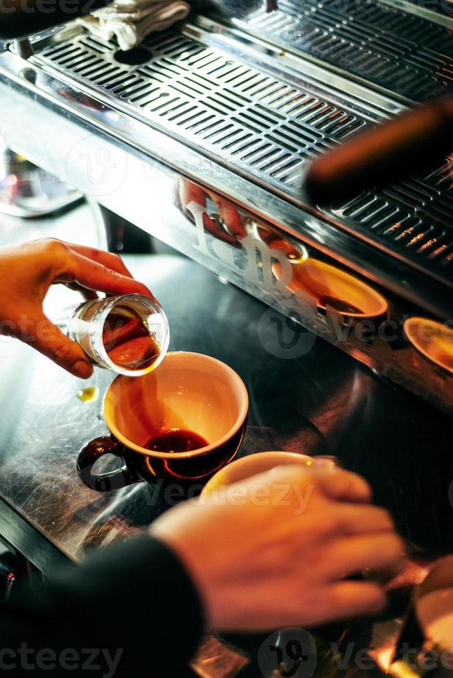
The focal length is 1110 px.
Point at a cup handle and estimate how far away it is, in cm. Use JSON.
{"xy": [103, 478], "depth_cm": 61.9}
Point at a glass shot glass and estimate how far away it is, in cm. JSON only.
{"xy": [120, 333], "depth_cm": 64.8}
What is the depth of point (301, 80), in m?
0.684
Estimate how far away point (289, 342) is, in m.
0.759
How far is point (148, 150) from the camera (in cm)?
64.4
